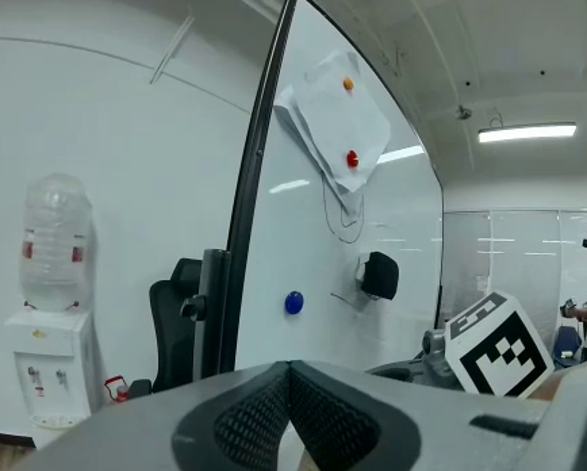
The spot at pixel (314, 427) or the spot at pixel (200, 422): which one is farther away from the camera? Tell me briefly. -> The spot at pixel (314, 427).
what's the real distance the spot at pixel (271, 406) to the spot at pixel (314, 427)
Measure in cm. Tell me briefly. -> I'd say 2.3cm.
Am I right that the spot at pixel (279, 157) is closer to the camera than the spot at pixel (271, 406), or not? True or false? -> False.
What's the distance to the spot at pixel (392, 405) from the camera position, in cm? Tell me briefly. -> Roughly 5.4cm from the viewpoint.
Say the depth of the spot at pixel (198, 146). Measure in cm. Tell me briefly. -> 107.4cm from the camera.
